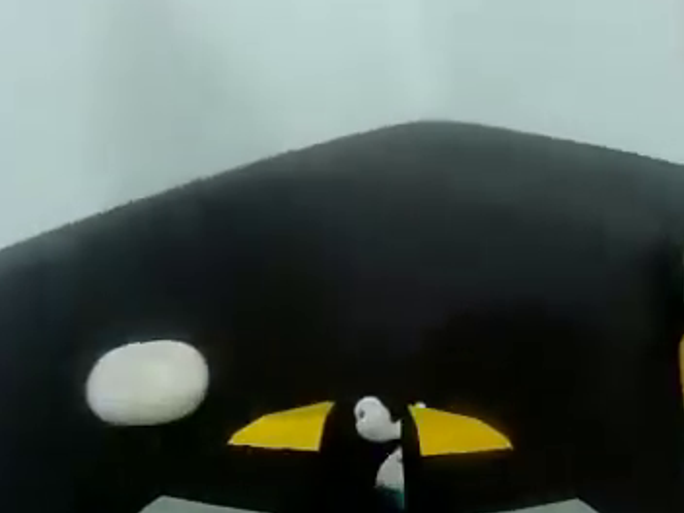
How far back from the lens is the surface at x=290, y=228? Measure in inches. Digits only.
14.5
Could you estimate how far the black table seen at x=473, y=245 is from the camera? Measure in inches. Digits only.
12.2
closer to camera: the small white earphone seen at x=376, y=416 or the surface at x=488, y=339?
small white earphone seen at x=376, y=416
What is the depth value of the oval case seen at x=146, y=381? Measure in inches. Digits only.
6.7
